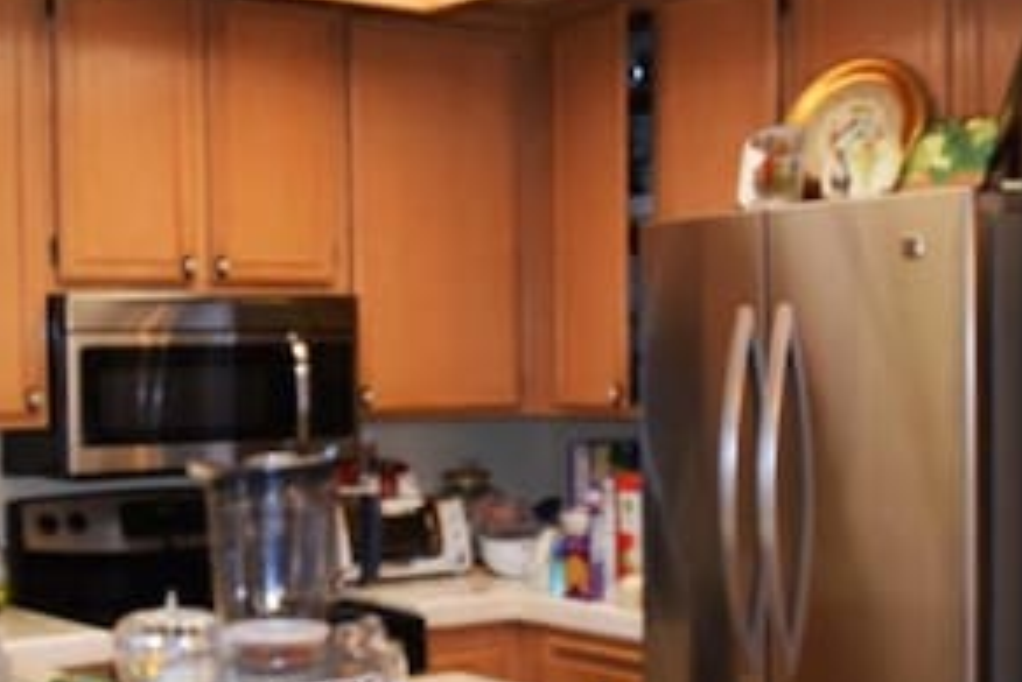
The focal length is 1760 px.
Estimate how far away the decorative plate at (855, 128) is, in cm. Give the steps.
Edges: (784, 124), (925, 124)
Physical size ≈ 29.3 cm
Size in pixels = 925 − 784 = 141 px
Depth = focal length × physical size / size in pixels = 1760 × 29.3 / 141 = 365.7 cm
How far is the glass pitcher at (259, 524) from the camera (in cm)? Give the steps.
Edges: (267, 450), (267, 619)
Physical size ≈ 21.7 cm
Size in pixels = 619 − 450 = 169 px
Depth = focal length × physical size / size in pixels = 1760 × 21.7 / 169 = 226.0 cm
